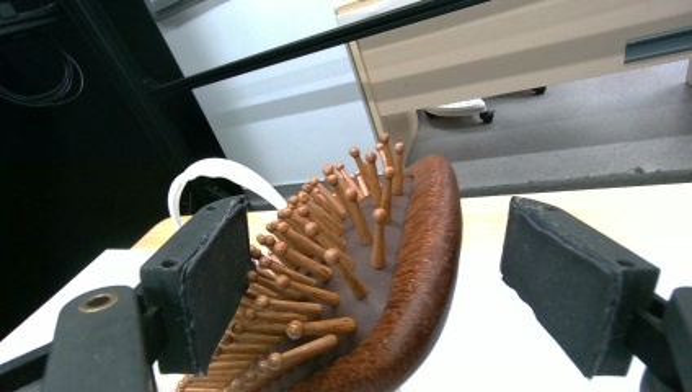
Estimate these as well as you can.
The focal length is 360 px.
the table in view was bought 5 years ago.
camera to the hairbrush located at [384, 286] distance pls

Around 7.0 cm.

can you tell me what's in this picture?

a brown wooden hairbrush with round-tipped pins sits between two dark gripper fingers above a light table, with pale office furniture and a grey floor behind.

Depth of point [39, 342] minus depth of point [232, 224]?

Point [39, 342] sits 28.7 cm further back.

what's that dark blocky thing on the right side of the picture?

a gripper finger

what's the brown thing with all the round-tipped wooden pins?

a hairbrush

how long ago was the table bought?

5 years ago

